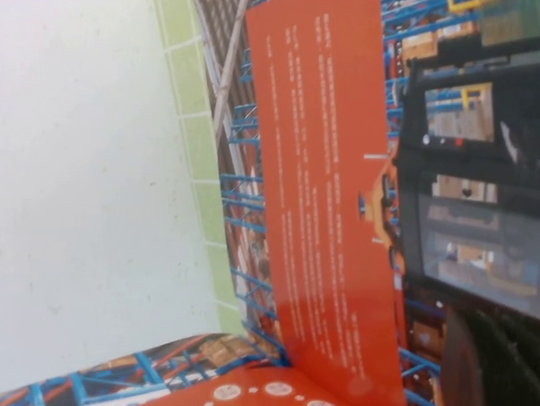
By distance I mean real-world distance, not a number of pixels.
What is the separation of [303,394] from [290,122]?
0.13m

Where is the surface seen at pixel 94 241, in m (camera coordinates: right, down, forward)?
(-0.129, 0.028, 0.400)

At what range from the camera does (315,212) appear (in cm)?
25.3

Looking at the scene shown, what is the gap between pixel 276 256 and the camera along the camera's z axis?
0.960 feet

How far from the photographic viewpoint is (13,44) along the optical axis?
376 millimetres

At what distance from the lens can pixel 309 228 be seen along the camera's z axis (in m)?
0.26

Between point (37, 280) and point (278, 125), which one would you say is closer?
point (278, 125)

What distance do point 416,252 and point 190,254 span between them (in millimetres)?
271

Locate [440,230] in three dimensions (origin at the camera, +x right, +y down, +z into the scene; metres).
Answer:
(0.058, 0.009, 0.185)

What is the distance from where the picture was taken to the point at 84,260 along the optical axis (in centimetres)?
39.6

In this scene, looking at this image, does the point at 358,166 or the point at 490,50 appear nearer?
the point at 490,50

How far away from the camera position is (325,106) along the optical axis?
236mm

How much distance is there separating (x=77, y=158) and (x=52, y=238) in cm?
6.0

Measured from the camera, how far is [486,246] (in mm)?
168

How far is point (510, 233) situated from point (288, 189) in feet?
0.42

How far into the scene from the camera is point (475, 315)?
10.6 centimetres

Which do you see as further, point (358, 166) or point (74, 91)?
point (74, 91)

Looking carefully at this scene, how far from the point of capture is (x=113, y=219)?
407 millimetres

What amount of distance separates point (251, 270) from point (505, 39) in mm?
205

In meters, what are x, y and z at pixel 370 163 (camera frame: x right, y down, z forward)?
(0.039, -0.015, 0.213)

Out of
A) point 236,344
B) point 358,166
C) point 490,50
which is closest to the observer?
point 490,50

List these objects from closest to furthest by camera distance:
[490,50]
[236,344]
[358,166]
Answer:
1. [490,50]
2. [358,166]
3. [236,344]

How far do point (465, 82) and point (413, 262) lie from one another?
2.63 inches
